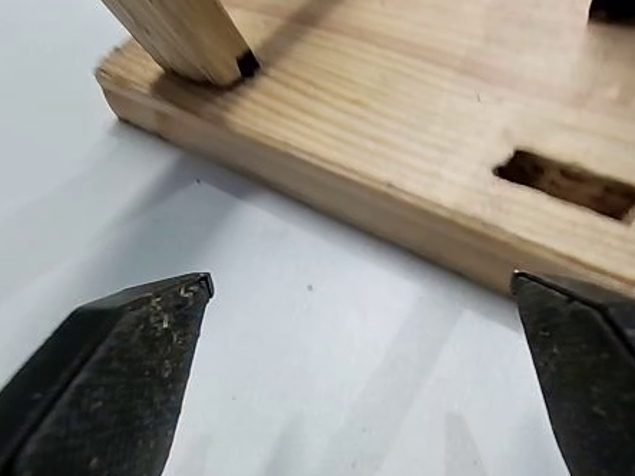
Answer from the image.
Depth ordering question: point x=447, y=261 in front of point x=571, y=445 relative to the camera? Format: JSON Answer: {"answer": false}
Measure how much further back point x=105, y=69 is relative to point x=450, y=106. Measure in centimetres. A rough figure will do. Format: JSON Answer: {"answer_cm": 5}
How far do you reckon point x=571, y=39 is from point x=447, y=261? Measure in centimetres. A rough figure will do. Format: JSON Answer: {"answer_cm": 9}
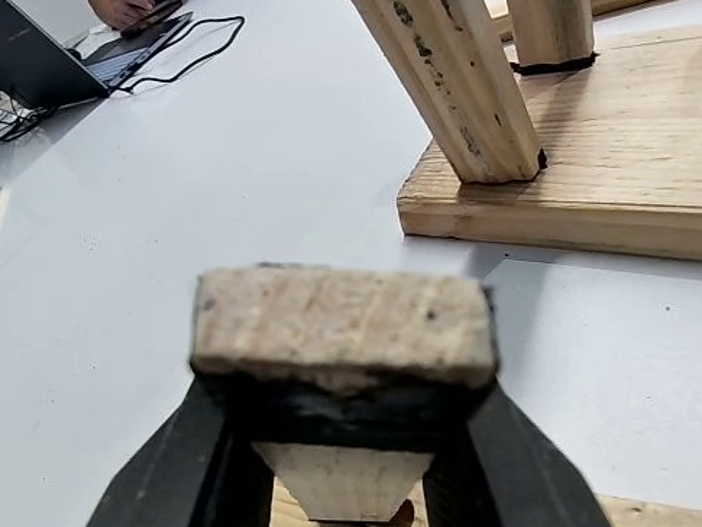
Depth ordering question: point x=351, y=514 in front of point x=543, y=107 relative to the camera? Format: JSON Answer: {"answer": true}
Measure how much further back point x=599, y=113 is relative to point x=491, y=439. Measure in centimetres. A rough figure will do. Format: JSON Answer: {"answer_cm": 17}
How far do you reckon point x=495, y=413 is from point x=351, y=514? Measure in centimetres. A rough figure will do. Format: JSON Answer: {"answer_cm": 6}
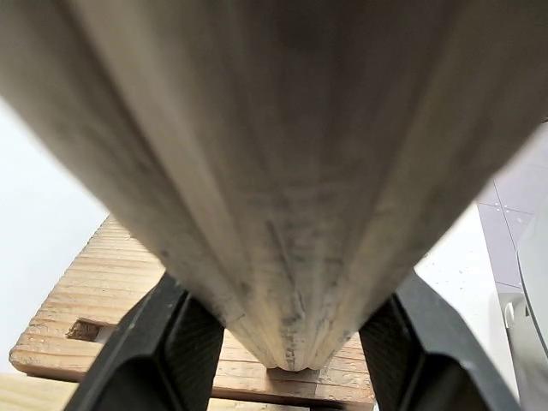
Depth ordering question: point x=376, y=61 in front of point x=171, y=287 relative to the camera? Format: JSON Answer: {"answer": true}
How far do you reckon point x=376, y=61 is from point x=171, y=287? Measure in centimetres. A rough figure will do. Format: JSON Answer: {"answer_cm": 6}
